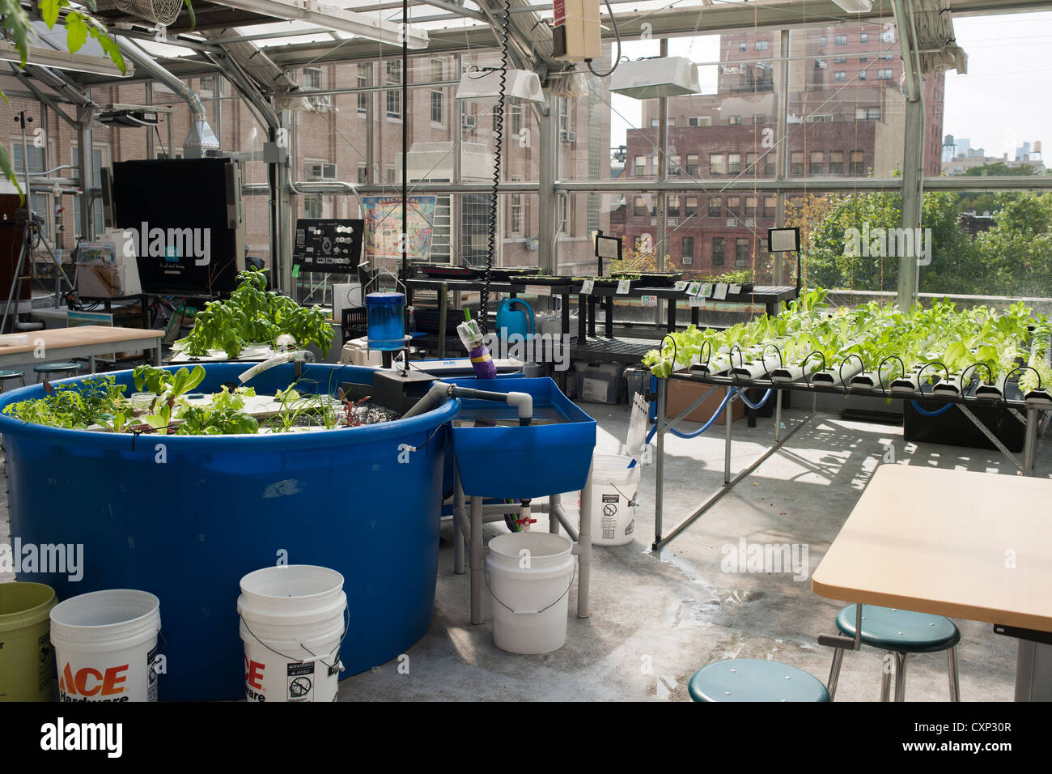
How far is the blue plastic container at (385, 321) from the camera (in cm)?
423.4
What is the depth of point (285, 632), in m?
2.492
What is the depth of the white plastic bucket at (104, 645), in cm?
244.9
